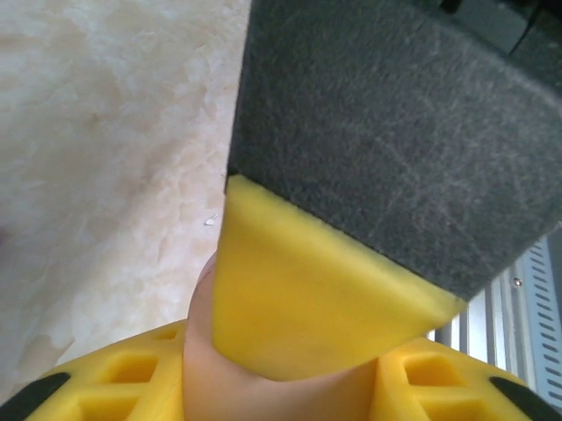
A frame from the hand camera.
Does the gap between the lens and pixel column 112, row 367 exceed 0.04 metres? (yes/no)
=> Yes
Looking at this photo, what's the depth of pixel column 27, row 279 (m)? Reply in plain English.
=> I'd estimate 0.250 metres.
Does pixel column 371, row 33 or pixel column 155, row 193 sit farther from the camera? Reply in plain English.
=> It would be pixel column 155, row 193.
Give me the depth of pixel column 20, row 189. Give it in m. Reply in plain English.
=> 0.280 metres.
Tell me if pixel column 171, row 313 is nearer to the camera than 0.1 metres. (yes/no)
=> No
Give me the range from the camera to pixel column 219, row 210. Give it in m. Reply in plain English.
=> That's 0.320 metres.
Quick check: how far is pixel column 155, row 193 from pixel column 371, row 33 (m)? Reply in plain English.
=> Around 0.299 metres.
